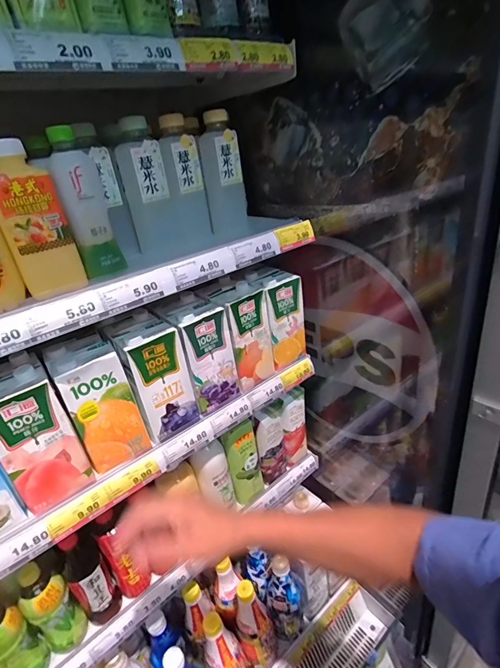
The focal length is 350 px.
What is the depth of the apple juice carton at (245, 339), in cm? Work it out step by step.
Edges: (228, 279), (265, 380)
True span: about 21.6 cm
Span in the image = sqrt((265 - 228)^2 + (380 - 279)^2) = 108 px
Distance = focal length * true span / span in the image = 350 * 21.6 / 108 = 70.0 cm
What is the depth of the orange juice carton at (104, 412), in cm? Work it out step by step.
Edges: (73, 341), (128, 461)
True span: about 21.2 cm
Span in the image = sqrt((128 - 73)^2 + (461 - 341)^2) = 132 px
Distance = focal length * true span / span in the image = 350 * 21.2 / 132 = 56.2 cm
